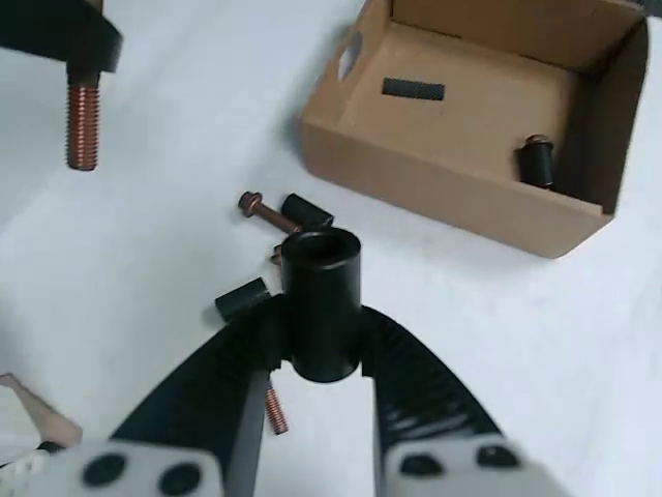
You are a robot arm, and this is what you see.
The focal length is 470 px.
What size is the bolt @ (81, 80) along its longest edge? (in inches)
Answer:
1.3 inches
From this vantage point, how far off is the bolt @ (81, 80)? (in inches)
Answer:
5.6 inches
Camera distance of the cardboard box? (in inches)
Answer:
15.3 inches
